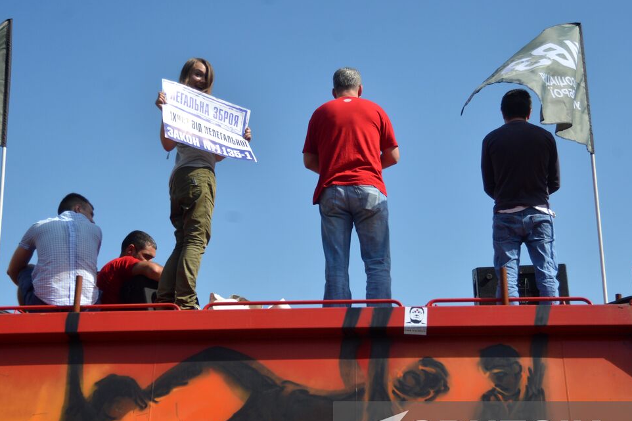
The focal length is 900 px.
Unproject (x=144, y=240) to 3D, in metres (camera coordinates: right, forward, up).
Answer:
(-1.29, 6.76, -0.23)

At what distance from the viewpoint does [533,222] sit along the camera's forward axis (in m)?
6.05

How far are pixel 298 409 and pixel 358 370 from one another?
35 centimetres

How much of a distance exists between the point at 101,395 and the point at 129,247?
94.8 inches

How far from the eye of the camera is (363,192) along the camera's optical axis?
5.88 m

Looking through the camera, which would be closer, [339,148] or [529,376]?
[529,376]

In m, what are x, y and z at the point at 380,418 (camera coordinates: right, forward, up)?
(0.31, 4.33, -1.00)

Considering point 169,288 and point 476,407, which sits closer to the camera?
point 476,407

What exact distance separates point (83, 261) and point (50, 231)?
31cm

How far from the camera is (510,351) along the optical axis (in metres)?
4.45

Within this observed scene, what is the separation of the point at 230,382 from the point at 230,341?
21cm

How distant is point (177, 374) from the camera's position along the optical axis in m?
4.49

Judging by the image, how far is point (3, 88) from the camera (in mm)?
7577

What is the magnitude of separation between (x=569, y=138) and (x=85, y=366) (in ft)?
14.4

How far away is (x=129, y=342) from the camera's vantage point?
15.0 ft

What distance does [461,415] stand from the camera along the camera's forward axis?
4320 millimetres

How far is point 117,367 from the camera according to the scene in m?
4.52

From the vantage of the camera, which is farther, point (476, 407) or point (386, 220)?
point (386, 220)

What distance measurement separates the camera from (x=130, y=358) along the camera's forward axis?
4.54 m

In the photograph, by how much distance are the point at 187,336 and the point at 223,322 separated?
0.67ft

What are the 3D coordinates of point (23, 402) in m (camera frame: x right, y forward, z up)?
(-1.47, 4.49, -0.97)
